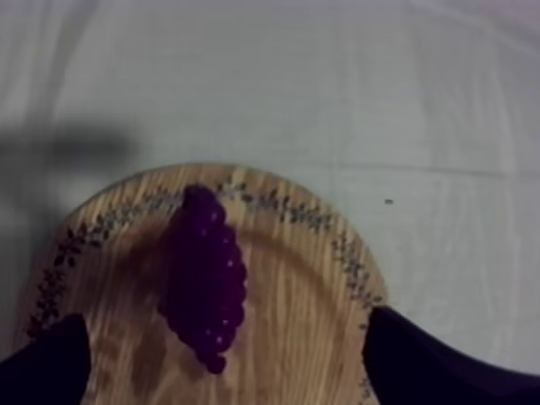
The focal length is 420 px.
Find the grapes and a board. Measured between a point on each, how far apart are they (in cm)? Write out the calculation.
Grapes: pixel (205, 275), depth ≈ 34.3 cm
Board: pixel (301, 292), depth ≈ 36.2 cm
Difference across the image ≈ 8.7 cm
Depth difference = 36.2 − 34.3 = 1.9 cm
Total distance = √(difference across the image² + depth difference²) = √(8.7² + 1.9²) = 8.9 cm
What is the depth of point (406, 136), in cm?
38.8
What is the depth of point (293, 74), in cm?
37.7
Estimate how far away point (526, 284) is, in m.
0.403
